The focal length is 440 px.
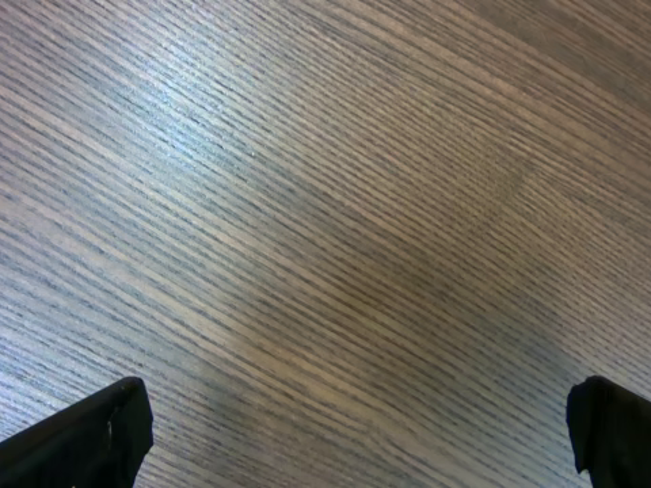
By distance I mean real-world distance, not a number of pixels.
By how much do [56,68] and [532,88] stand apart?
142mm

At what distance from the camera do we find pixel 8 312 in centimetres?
13.4

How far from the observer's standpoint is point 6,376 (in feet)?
0.440

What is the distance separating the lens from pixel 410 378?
0.441 feet

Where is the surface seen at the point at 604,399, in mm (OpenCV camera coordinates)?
(54, 30, 80)

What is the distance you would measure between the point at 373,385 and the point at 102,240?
0.298 ft

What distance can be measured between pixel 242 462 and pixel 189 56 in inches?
4.81

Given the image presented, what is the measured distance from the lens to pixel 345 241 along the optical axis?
0.440 ft

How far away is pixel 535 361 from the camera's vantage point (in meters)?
0.134

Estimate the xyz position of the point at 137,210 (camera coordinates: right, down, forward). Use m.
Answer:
(-0.054, -0.010, 0.134)

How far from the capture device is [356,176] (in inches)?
5.27

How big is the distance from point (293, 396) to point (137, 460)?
50 mm

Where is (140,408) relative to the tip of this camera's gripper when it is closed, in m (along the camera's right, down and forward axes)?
(-0.047, 0.000, 0.001)

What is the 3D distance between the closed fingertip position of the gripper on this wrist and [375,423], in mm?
46

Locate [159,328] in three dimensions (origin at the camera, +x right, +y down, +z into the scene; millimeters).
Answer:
(-48, 25, 134)

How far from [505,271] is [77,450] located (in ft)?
0.381

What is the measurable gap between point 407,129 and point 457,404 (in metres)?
0.087

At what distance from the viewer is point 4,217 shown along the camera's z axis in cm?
13.4

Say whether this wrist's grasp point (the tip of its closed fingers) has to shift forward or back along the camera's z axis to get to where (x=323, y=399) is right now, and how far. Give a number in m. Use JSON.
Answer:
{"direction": "forward", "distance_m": 0.040}

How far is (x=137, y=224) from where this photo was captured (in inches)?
5.27

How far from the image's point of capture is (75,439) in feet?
0.247

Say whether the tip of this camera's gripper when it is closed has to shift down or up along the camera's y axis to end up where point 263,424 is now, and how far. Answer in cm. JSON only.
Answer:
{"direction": "down", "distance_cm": 2.1}
